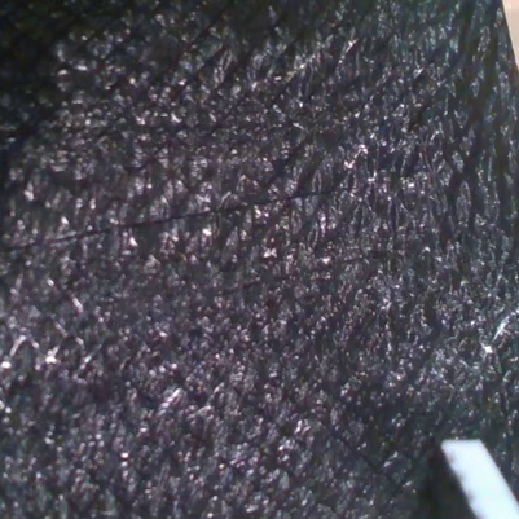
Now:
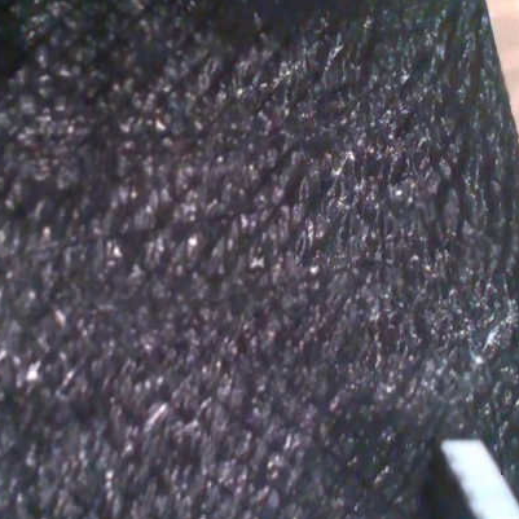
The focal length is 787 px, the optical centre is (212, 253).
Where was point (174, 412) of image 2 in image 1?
[187, 396]
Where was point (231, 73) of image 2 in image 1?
[245, 66]
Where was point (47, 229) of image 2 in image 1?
[65, 219]
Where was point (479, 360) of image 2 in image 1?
[489, 350]
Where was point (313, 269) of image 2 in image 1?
[325, 260]
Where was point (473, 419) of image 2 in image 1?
[482, 408]
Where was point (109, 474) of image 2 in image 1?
[124, 454]
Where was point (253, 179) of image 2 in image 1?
[266, 171]
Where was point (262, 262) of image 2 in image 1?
[274, 252]
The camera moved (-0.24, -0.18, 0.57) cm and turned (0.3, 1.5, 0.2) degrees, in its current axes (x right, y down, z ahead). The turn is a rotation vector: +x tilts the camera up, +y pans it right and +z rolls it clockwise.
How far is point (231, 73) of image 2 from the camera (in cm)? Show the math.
Same point in image 1: (245, 66)
Lens distortion: small
Without the rotation = (245, 66) rotated by (-0.3, -1.5, -0.2) degrees = (224, 70)
Parallax in x = 224 - 231 = -7 px, too small to triangulate
Depth by eye ≈ 27.1 cm
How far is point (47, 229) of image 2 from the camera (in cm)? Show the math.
Same point in image 1: (65, 219)
Lens distortion: small
Without the rotation = (65, 219) rotated by (-0.3, -1.5, -0.2) degrees = (43, 224)
Parallax in y = 224 - 229 = -5 px, too small to triangulate
Depth by eye ≈ 23.5 cm
